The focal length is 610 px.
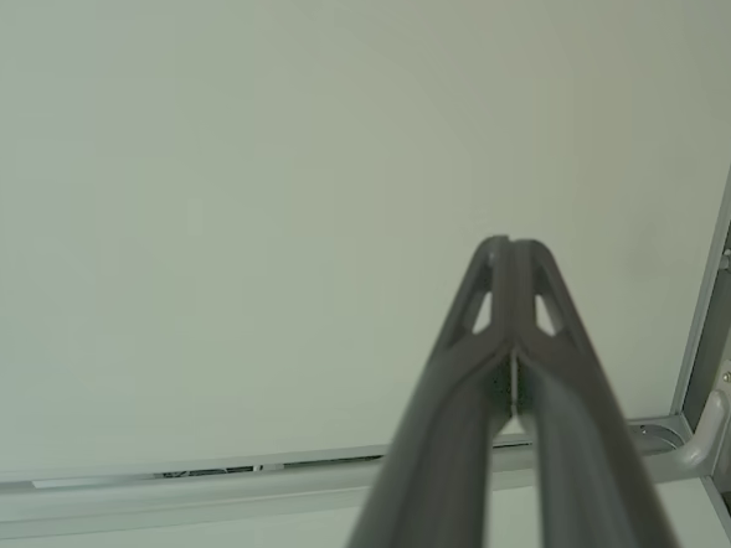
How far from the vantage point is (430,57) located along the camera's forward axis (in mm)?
659

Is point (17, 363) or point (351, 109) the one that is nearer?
point (351, 109)

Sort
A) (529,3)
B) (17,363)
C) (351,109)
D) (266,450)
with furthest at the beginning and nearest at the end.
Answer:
1. (266,450)
2. (17,363)
3. (351,109)
4. (529,3)

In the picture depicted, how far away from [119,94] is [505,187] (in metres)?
0.45

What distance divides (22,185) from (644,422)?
3.097ft

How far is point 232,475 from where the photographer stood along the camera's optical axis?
0.98 metres

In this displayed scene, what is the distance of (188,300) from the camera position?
33.79 inches

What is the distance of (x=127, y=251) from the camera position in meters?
0.81

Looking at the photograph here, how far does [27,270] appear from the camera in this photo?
836mm

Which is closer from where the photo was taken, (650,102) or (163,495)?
(650,102)

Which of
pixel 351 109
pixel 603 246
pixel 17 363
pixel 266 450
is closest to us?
pixel 351 109

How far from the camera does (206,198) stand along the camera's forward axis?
769 mm

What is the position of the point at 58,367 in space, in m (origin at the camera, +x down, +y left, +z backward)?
(0.122, 0.405, -0.930)

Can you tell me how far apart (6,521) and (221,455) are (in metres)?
0.28

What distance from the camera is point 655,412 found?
3.216 feet

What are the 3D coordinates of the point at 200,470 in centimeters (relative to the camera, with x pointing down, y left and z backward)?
(30.3, 24.8, -105.4)

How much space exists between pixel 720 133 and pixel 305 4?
0.52 meters

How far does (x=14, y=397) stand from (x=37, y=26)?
539 millimetres

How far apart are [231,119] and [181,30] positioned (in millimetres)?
106

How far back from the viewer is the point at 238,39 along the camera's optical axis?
2.171 feet

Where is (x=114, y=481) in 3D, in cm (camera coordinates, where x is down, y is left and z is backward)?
(29.9, 35.6, -100.9)

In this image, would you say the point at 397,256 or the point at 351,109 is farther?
the point at 397,256

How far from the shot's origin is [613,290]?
835mm
